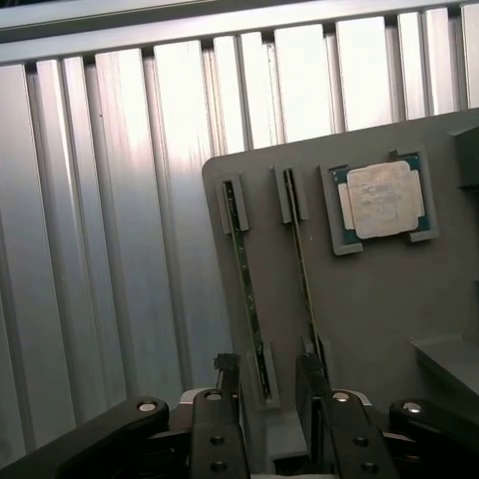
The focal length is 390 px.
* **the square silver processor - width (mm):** 50
